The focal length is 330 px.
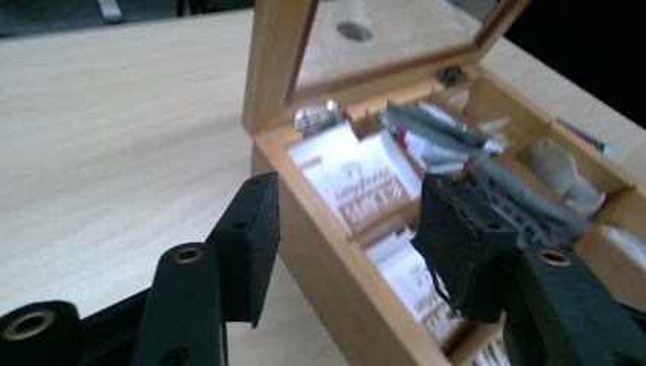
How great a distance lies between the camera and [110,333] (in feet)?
0.201

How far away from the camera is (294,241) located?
7.68 inches

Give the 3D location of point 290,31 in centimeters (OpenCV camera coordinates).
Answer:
(-1.6, -7.2, 15.6)

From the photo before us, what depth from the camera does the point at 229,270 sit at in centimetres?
7.3

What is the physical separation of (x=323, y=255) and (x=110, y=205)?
16.0 centimetres

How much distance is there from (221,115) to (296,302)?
0.593 ft

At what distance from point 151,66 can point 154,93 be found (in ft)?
0.141

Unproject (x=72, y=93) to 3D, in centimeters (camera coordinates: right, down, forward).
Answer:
(-21.6, -7.7, 28.2)

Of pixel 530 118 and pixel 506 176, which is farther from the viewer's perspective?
pixel 530 118

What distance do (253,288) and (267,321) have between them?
140 millimetres

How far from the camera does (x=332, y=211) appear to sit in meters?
0.185

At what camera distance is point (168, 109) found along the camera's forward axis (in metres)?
0.293

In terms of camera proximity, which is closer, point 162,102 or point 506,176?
point 506,176

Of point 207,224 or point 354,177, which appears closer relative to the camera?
point 354,177

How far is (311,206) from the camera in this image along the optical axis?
16.8 cm

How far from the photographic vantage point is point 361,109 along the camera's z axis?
22.4 cm

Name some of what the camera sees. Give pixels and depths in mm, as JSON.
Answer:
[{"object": "white packets", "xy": [358, 179], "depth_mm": 197}]

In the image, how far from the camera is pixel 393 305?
0.144m
